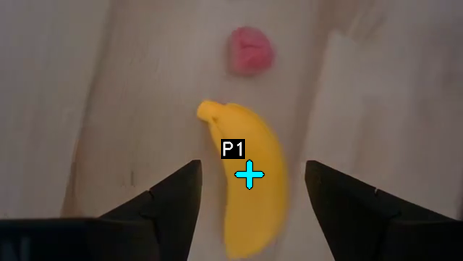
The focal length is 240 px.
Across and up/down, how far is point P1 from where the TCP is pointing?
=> left 0.1 centimeters / down 1.2 centimeters
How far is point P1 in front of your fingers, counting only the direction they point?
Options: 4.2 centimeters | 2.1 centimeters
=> 2.1 centimeters
